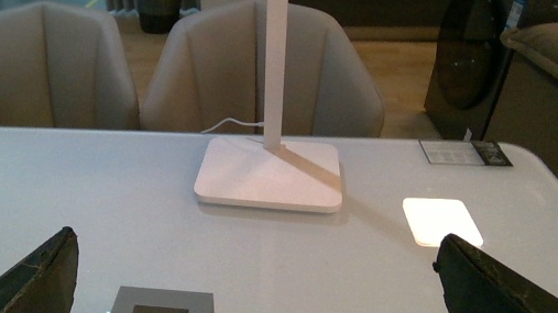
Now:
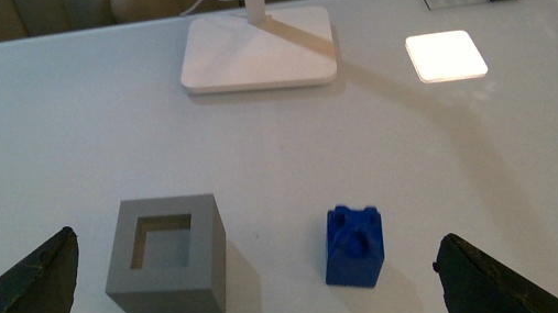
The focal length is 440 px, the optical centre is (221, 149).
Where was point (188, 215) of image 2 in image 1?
[185, 311]
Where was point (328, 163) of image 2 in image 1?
[326, 288]
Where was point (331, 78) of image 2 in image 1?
[336, 208]
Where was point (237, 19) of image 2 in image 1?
[253, 143]
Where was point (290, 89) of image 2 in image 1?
[295, 213]
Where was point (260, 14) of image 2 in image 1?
[275, 143]
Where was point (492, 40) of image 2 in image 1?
[487, 198]
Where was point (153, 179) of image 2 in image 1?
[151, 276]
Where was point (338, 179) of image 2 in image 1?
[335, 306]
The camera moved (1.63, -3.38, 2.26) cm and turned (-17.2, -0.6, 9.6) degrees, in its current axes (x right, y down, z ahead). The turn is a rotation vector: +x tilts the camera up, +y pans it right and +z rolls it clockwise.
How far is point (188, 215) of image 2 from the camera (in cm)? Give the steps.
In image 1: (185, 311)
Lens distortion: small
Without the rotation = (185, 311) rotated by (17.2, 0.6, -9.6) degrees = (207, 176)
Parallax in y = 176 - 215 = -39 px
Pixels from centre = 176 - 149 = 27 px
Depth = (focal length * move down - pixels from centre * move ahead) / parallax = (440 * (-3.38) - 27 * 2.26) / (-39) = (-1487.2 - 61.02) / (-39) = -1548.22 / (-39) = 39.7 cm
